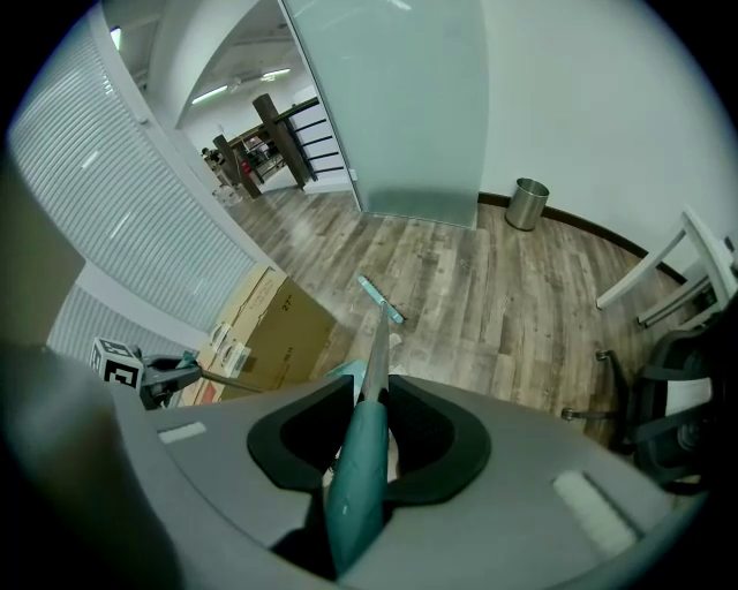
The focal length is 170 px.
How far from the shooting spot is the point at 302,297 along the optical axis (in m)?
0.664

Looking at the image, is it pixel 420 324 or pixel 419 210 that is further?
pixel 419 210

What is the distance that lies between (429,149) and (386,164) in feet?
0.964

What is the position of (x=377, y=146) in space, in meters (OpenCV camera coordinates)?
(0.025, -0.881, 0.879)

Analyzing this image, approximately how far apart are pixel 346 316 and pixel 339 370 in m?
0.296

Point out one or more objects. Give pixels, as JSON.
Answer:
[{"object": "long broom handle", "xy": [360, 461]}]

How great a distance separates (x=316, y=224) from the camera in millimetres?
1501

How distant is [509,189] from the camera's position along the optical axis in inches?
38.13

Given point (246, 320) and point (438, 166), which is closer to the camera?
point (246, 320)

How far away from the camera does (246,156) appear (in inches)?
88.22

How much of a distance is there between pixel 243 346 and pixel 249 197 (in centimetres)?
363.0

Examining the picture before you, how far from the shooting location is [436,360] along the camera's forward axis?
2.385 ft

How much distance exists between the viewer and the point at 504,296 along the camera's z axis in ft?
2.570

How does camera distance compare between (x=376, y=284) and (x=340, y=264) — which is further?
(x=340, y=264)

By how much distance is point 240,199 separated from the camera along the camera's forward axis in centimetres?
291.8

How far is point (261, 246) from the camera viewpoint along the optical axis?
5.190ft

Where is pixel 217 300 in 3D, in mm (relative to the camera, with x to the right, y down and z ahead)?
(-653, 38, 581)

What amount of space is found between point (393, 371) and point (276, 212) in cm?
221.9
